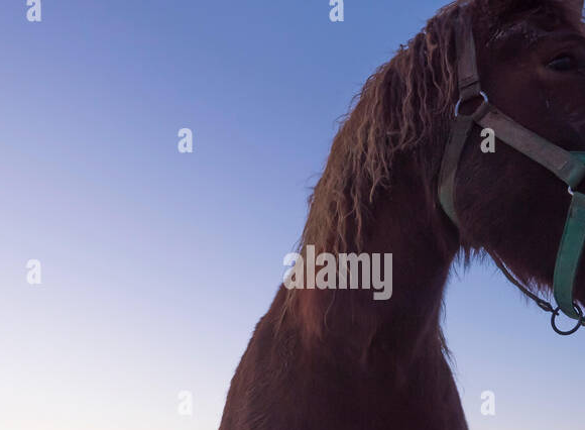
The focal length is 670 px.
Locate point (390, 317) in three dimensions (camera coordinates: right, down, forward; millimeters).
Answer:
(330, 341, 2183)

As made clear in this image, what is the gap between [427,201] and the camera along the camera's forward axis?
216cm

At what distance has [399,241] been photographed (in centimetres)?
217

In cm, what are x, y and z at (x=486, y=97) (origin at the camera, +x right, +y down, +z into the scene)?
(60, -35, 209)

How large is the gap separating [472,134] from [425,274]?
0.46 metres

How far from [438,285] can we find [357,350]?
0.35 m

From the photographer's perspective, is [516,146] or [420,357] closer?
[516,146]

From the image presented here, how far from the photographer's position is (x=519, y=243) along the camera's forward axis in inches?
76.1

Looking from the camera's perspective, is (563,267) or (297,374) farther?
(297,374)

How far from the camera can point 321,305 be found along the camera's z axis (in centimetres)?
229

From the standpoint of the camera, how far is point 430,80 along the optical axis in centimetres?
225

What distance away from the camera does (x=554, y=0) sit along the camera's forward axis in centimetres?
221

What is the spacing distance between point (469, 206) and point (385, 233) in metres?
0.30

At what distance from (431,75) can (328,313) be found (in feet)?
2.80

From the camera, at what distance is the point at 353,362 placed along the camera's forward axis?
2.21 meters

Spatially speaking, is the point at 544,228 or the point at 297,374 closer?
the point at 544,228

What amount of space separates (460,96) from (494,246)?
49cm

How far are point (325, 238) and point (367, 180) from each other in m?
0.25

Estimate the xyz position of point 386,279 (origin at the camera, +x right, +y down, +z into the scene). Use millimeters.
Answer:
(314, 213, 2180)

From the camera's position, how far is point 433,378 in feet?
7.90

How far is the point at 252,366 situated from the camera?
267cm
